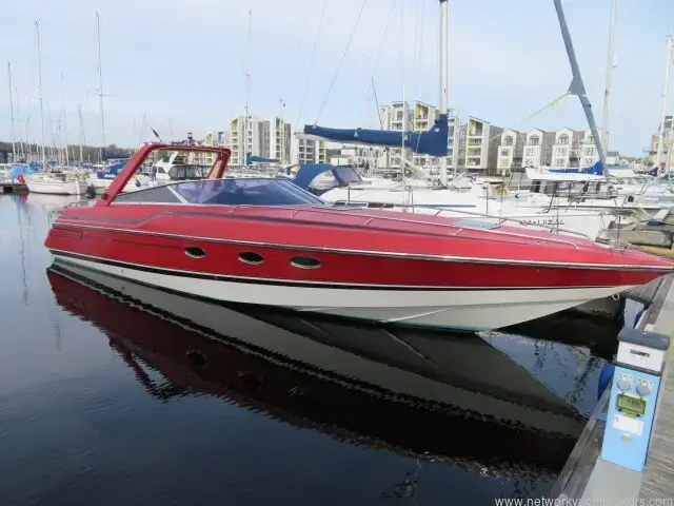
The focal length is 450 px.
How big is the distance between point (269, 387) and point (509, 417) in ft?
7.50

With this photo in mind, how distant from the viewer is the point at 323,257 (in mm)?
5430

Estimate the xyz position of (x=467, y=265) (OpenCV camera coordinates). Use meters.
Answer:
(1.40, 0.13, 4.88)

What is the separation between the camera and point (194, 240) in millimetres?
6355

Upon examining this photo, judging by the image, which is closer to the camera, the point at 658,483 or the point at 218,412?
the point at 658,483

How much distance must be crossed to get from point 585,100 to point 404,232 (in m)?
11.0

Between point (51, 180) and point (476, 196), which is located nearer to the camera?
point (476, 196)

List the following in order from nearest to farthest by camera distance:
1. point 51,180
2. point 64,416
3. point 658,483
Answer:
1. point 658,483
2. point 64,416
3. point 51,180

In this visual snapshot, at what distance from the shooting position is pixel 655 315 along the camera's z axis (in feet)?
18.9

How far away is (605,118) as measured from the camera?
16312 millimetres

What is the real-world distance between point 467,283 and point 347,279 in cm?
139

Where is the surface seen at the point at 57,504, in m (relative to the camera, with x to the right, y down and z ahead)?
(-1.80, 1.62, 2.92)

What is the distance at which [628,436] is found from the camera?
101 inches

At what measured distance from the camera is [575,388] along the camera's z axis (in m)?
4.71

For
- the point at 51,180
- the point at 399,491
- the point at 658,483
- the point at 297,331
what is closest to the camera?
the point at 658,483

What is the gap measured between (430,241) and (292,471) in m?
2.78

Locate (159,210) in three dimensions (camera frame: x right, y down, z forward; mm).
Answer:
(-2748, -661, 7016)

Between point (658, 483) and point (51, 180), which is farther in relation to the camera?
point (51, 180)

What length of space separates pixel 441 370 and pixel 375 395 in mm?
945

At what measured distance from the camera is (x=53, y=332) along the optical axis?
593 centimetres

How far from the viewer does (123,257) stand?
7516 mm

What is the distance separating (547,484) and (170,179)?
82.8 ft

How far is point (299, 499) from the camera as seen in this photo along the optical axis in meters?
3.00
